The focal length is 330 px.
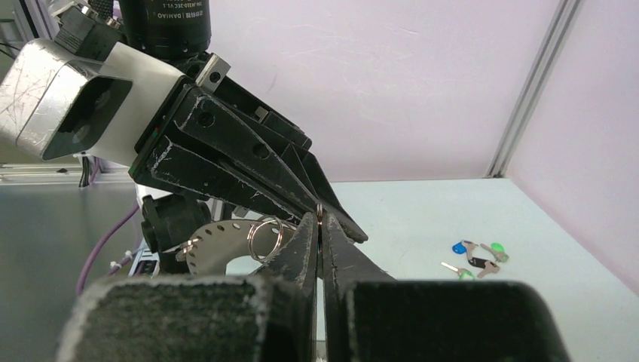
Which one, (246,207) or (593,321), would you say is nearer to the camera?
(246,207)

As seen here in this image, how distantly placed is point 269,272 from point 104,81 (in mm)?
112

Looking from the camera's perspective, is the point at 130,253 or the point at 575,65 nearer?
the point at 130,253

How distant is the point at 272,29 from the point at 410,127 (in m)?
0.393

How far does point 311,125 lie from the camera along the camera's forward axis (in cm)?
76.5

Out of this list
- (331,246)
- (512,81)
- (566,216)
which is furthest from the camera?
(512,81)

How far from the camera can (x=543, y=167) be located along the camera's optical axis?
754 mm

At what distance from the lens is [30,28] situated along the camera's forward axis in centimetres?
53.5

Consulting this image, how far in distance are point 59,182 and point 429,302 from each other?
889 millimetres

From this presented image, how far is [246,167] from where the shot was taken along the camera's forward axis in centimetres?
17.7

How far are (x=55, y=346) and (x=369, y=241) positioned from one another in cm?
49.2

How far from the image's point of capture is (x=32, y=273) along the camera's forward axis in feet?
1.665

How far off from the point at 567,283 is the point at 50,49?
2.418 ft

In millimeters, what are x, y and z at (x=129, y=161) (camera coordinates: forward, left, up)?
(176, 105, 11)

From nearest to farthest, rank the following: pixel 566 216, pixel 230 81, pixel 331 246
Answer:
1. pixel 331 246
2. pixel 230 81
3. pixel 566 216

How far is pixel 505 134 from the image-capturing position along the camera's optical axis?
2.767 feet

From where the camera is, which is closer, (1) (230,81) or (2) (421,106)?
(1) (230,81)

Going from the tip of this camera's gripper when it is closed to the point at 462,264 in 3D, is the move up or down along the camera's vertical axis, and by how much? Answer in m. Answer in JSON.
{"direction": "down", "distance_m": 0.132}

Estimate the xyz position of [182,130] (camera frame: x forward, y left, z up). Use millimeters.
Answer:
(160, 69, 26)

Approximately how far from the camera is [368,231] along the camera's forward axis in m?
0.644

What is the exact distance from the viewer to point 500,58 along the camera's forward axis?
0.730 meters

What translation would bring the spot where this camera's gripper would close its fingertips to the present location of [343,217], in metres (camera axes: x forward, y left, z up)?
(0.046, -0.013, -0.004)

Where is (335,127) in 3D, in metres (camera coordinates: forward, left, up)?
(0.777, -0.032, 0.130)

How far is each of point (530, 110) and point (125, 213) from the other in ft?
3.080

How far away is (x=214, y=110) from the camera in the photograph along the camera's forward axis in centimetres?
16.1

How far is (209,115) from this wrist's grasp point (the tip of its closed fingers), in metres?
0.077

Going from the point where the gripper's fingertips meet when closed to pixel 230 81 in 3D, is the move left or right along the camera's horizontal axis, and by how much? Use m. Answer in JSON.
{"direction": "left", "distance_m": 0.054}
